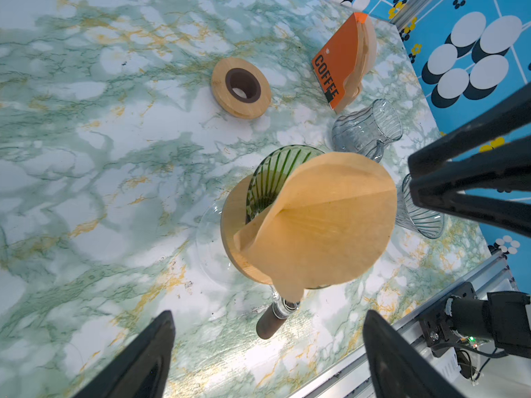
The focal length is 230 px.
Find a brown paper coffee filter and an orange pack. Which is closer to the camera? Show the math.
Brown paper coffee filter: at (341, 229), depth ≈ 17.7 cm
Orange pack: at (343, 62), depth ≈ 44.0 cm
Comparison: 17.7 < 44.0
Closer: brown paper coffee filter
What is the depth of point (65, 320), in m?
0.223
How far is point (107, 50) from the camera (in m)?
0.314
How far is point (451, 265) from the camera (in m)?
0.515
